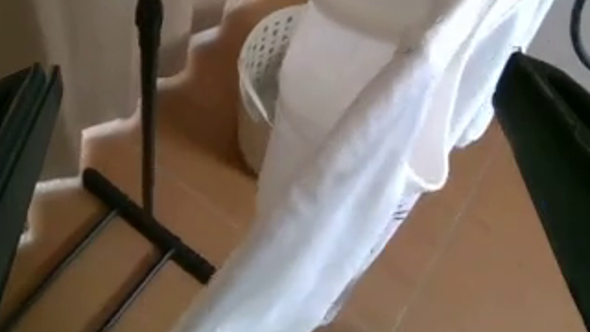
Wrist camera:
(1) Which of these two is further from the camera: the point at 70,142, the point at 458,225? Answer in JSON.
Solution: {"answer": "point at 458,225"}
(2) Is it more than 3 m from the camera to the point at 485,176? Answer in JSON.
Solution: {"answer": false}
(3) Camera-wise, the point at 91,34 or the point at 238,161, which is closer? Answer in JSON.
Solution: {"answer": "point at 91,34"}
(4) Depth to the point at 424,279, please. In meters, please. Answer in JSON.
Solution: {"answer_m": 1.52}
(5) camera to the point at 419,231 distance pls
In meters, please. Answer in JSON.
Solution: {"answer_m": 1.57}
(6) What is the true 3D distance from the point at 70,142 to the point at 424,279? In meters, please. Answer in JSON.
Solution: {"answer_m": 0.89}
